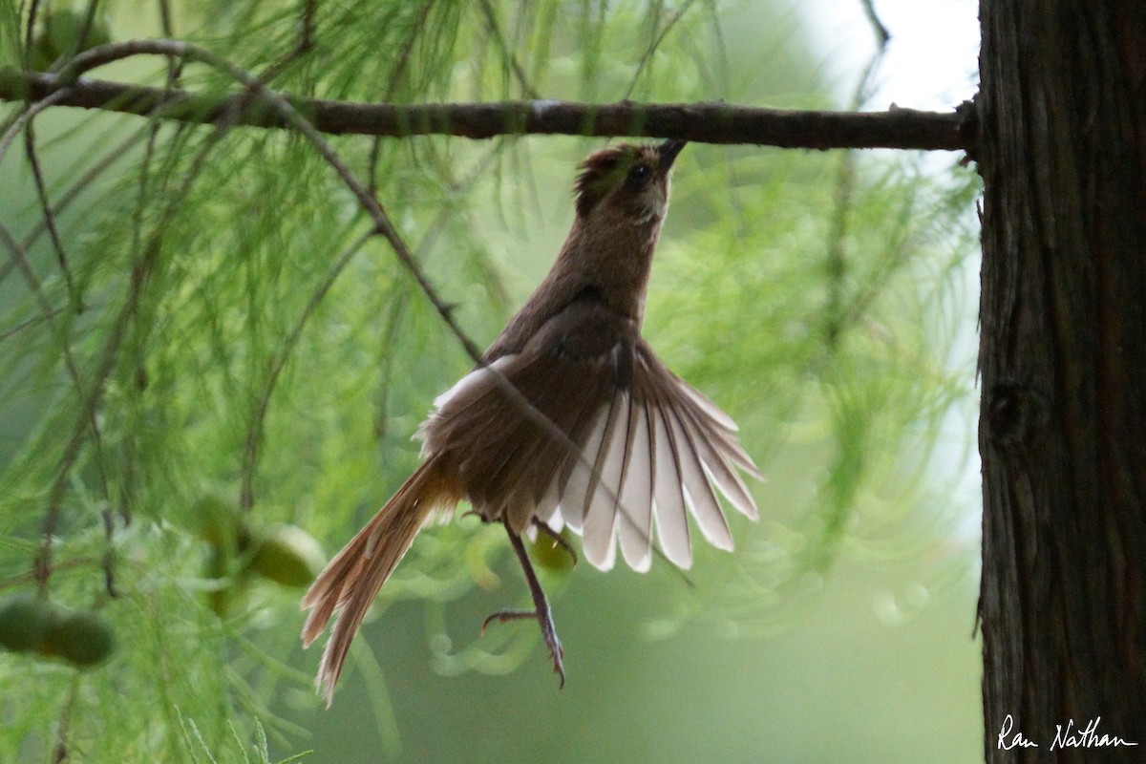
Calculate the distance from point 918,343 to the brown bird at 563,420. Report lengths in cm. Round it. 17 cm
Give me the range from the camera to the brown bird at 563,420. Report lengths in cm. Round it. 64 cm
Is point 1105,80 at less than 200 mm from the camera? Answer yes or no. No
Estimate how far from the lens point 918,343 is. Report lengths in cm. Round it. 73 cm
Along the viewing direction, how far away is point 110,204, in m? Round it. 0.48 m
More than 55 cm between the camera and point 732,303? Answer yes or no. Yes
